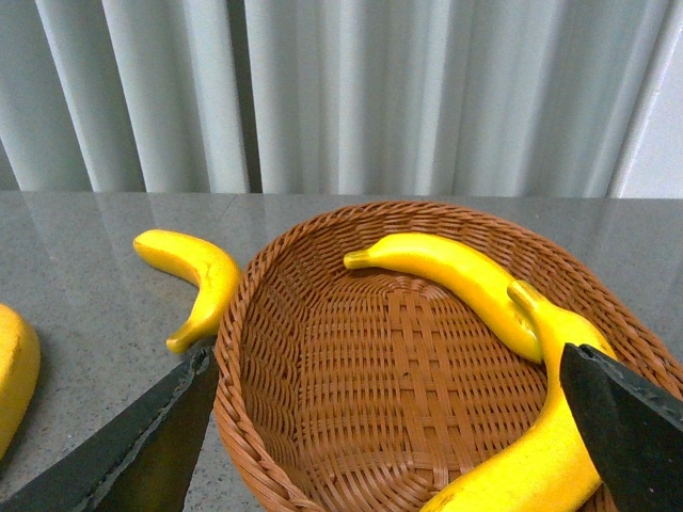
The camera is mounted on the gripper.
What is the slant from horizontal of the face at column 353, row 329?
around 2°
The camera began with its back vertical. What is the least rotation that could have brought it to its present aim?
around 29°
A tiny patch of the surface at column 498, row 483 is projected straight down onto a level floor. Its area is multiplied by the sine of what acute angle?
around 81°
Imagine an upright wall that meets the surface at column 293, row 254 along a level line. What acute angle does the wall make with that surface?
around 15°
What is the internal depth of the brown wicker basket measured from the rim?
around 0.057 meters
